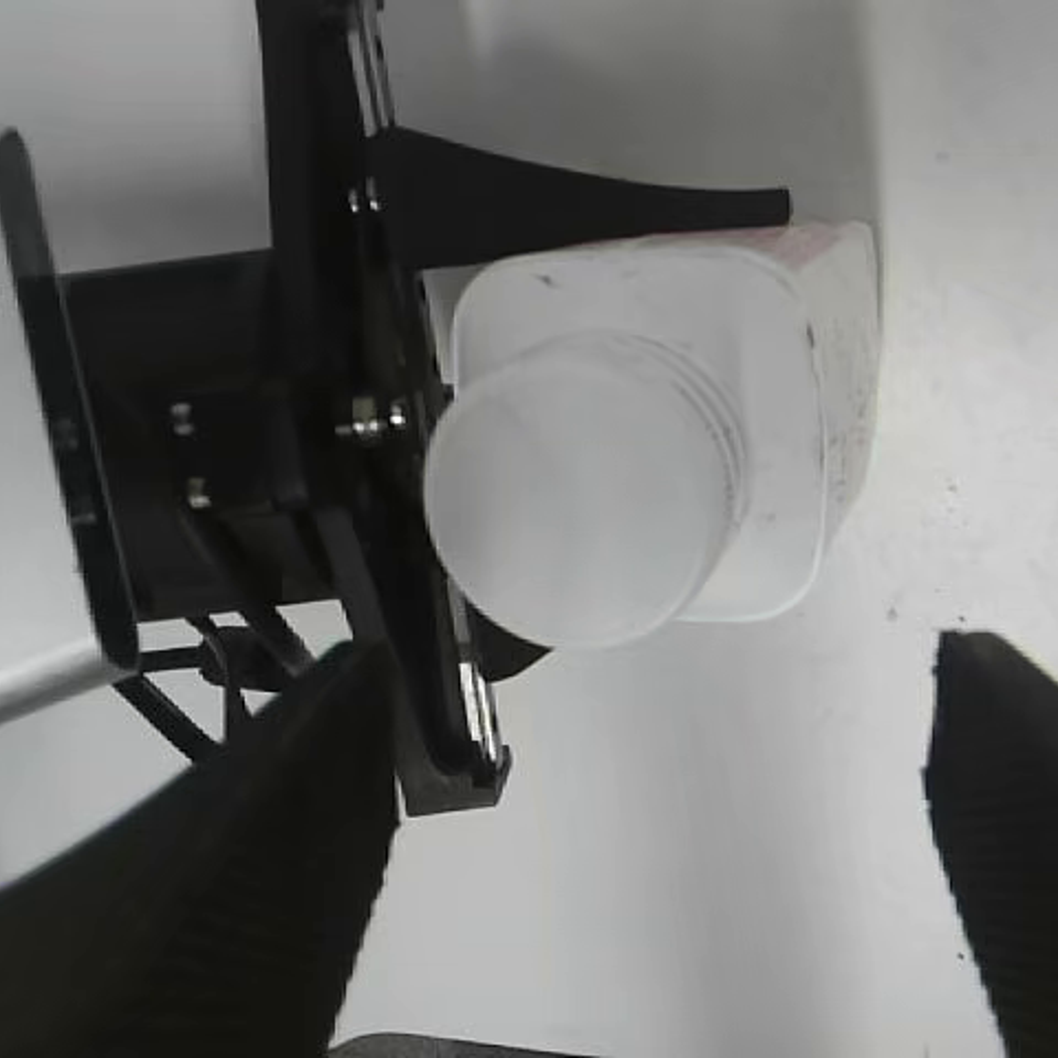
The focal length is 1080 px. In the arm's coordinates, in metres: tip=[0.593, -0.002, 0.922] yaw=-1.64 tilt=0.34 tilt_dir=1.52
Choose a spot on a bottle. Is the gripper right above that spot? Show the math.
Bottle: pixel (792, 422)
Spot straight below the gripper: (766, 530)
Offset right in the image: about 0.002 m
Offset up in the image: about 0.015 m
Image right, in the arm's axes = (cos(yaw), sin(yaw)) = (cos(-1.64), sin(-1.64)) = (-0.069, -0.998)
Image up, in the arm's axes = (-sin(yaw), cos(yaw)) = (0.998, -0.069)
Move = offset right * image right + offset up * image up = 0.002 * (-0.069, -0.998) + 0.015 * (0.998, -0.069) = (0.015, -0.003) m
Target = tip + move = (0.593, -0.002) + (0.015, -0.003) = (0.608, -0.005) m
Distance to move = sqrt(0.015^2 + (-0.003)^2) = 0.015 m
Lined up (within 0.02 m)? 0.015 < 0.02, so yes
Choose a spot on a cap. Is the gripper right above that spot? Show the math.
Cap: pixel (578, 488)
Spot straight below the gripper: (766, 530)
Offset right in the image: about -0.021 m
Offset up in the image: about 0.014 m
Image right, in the arm's axes = (cos(yaw), sin(yaw)) = (cos(-1.64), sin(-1.64)) = (-0.069, -0.998)
Image up, in the arm's axes = (-sin(yaw), cos(yaw)) = (0.998, -0.069)
Move = offset right * image right + offset up * image up = -0.021 * (-0.069, -0.998) + 0.014 * (0.998, -0.069) = (0.015, 0.020) m
Target = tip + move = (0.593, -0.002) + (0.015, 0.020) = (0.608, 0.018) m
Distance to move = sqrt(0.015^2 + 0.020^2) = 0.025 m
Lined up (within 0.02 m)? 0.025 >= 0.02, so no
